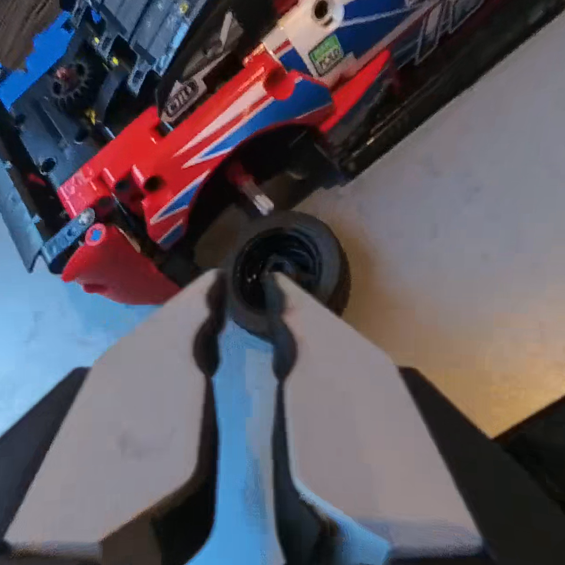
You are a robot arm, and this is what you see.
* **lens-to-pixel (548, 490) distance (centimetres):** 18.1
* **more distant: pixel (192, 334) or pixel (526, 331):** pixel (526, 331)
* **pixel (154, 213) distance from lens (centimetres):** 14.8
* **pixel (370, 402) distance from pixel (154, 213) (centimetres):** 9.4
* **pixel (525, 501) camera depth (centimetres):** 7.0
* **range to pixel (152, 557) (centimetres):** 6.4
